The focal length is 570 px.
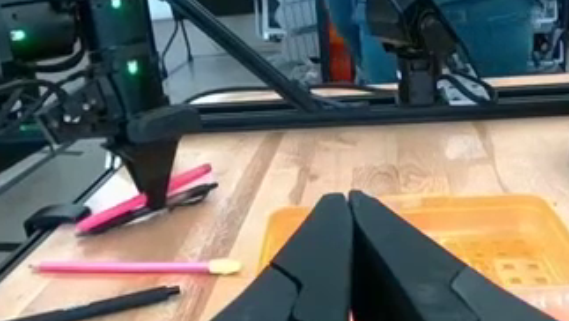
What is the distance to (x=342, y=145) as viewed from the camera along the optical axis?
66.8 cm

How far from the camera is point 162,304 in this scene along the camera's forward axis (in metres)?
0.423

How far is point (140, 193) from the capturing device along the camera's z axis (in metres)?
0.548

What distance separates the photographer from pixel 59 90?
1.594 ft

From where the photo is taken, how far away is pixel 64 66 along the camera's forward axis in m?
0.488

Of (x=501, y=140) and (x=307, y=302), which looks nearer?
(x=307, y=302)

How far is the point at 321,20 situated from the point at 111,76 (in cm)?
214.8

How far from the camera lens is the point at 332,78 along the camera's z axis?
256.8 centimetres

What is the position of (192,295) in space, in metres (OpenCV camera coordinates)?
(-0.067, 0.098, 0.428)

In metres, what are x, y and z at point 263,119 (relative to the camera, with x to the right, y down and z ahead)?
(-0.028, -0.055, 0.742)

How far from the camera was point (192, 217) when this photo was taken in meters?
0.542

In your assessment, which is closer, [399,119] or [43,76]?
[43,76]

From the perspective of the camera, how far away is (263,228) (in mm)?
509

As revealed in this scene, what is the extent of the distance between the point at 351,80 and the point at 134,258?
83.98 inches

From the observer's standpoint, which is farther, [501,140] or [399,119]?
[399,119]

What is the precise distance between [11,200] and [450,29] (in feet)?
8.125

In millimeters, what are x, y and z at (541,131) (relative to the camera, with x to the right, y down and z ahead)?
(292, -34, 640)

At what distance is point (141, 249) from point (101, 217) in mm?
68

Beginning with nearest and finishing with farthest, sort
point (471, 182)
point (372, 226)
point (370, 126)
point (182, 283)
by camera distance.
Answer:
point (372, 226)
point (182, 283)
point (471, 182)
point (370, 126)

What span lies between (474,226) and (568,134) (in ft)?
0.825

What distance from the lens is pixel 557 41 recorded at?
2.112 m

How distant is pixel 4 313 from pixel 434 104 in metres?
0.525

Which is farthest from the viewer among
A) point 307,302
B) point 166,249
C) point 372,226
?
point 166,249
